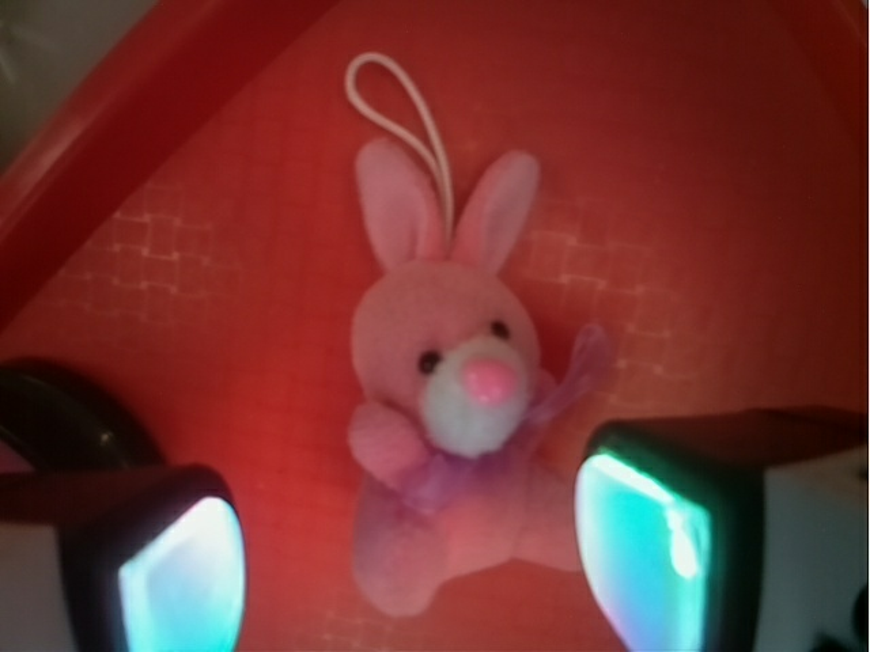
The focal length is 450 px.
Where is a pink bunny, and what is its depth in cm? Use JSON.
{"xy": [457, 409], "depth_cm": 6.5}
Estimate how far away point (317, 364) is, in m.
0.102
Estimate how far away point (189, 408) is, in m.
0.106
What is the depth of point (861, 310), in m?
0.091
